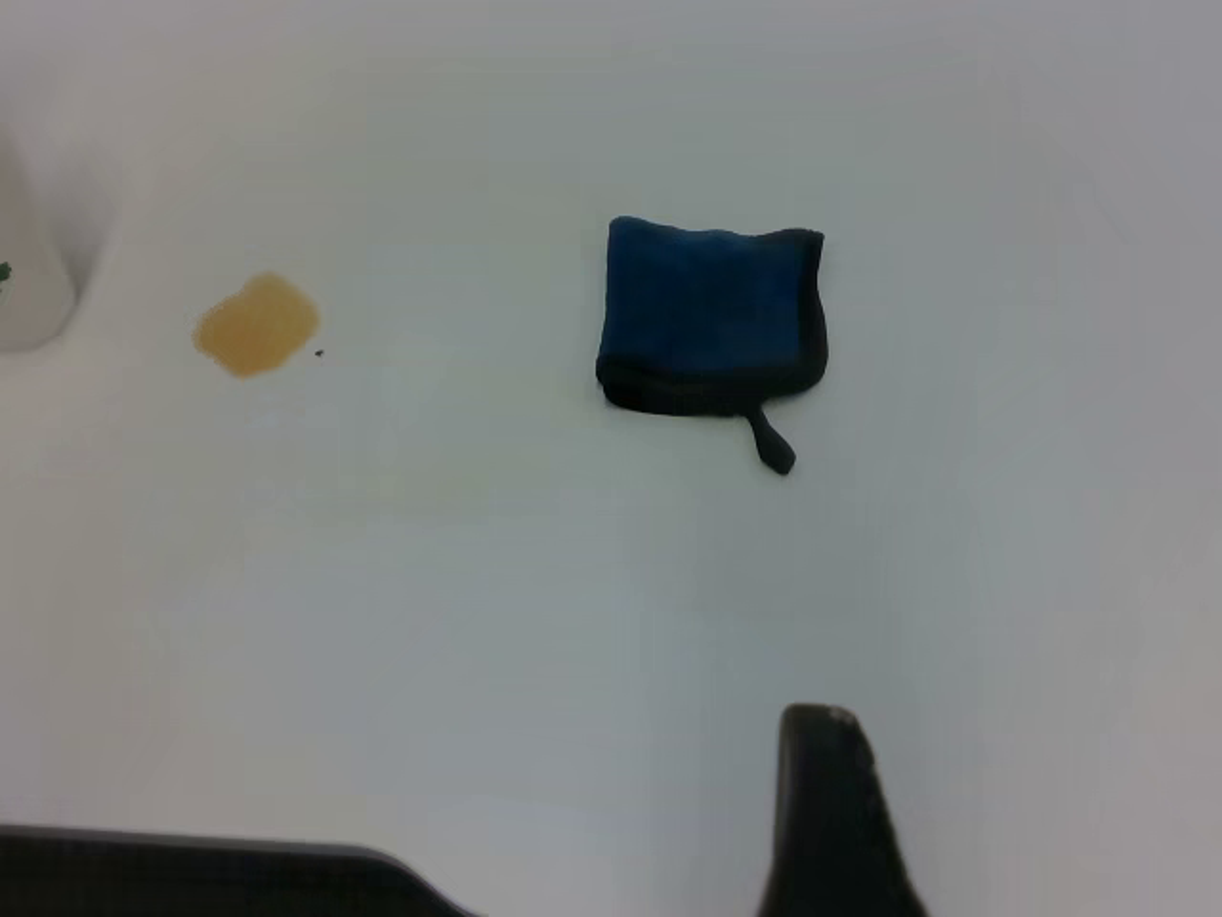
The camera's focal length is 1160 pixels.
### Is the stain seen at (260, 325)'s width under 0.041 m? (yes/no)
No.

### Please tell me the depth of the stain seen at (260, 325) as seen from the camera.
60.4 cm.

